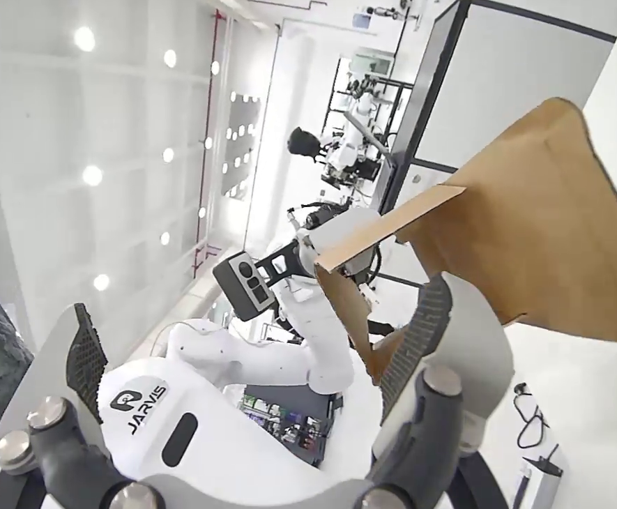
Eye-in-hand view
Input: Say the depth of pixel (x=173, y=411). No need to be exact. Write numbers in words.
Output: Forty centimetres
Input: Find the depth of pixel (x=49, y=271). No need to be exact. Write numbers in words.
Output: Four hundred twelve centimetres
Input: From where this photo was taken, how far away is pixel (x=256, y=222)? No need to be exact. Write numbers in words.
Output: Eight hundred forty-seven centimetres
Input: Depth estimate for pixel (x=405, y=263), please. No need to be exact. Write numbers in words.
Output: One hundred eleven centimetres
